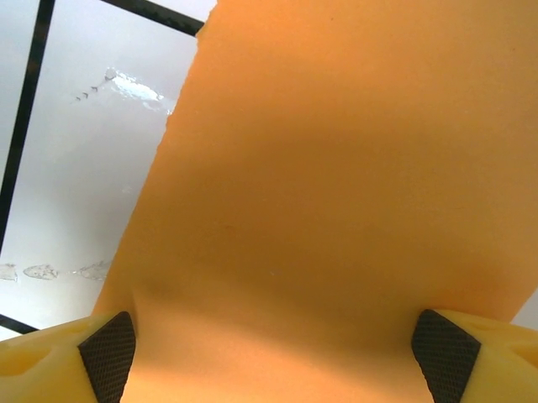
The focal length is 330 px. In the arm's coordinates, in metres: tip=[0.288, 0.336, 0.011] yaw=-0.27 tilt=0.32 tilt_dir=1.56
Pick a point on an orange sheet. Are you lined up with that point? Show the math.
Orange sheet: at (340, 188)
Spot straight below the gripper: (276, 322)
Gap right in the picture ≈ 0.018 m
Gap up in the picture ≈ 0.039 m
Picture right, in the arm's axes = (cos(yaw), sin(yaw)) = (cos(-0.27), sin(-0.27)) = (0.964, -0.267)
Picture up, in the arm's axes = (-sin(yaw), cos(yaw)) = (0.267, 0.964)
Move = gap right × picture right + gap up × picture up = 0.018 × (0.964, -0.267) + 0.039 × (0.267, 0.964) = (0.028, 0.033) m
Goal = tip + move = (0.288, 0.336) + (0.028, 0.033) = (0.316, 0.369) m
Length of the move = √(0.028² + 0.033²) = 0.043 m
Lined up (within 0.02 m)? 0.043 ≥ 0.02, so no
